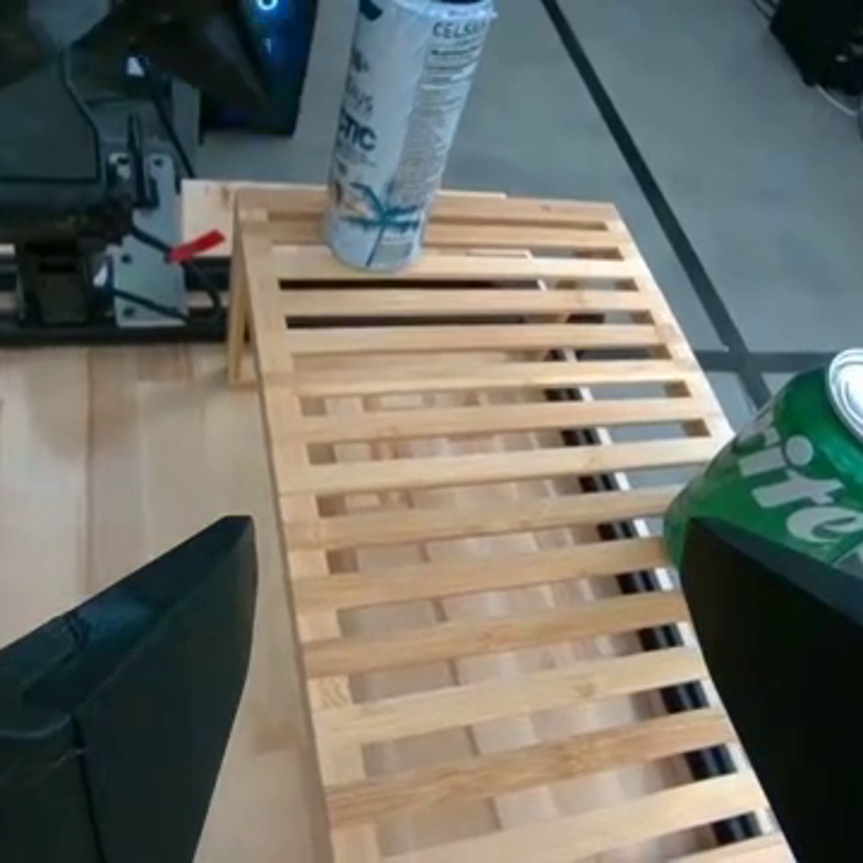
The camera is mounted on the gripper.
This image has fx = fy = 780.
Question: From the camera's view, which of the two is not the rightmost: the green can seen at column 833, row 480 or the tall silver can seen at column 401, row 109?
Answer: the tall silver can

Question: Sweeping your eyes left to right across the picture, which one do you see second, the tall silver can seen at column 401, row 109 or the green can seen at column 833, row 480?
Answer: the green can

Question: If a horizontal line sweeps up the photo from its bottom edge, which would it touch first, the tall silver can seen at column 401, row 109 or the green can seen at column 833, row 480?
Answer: the green can

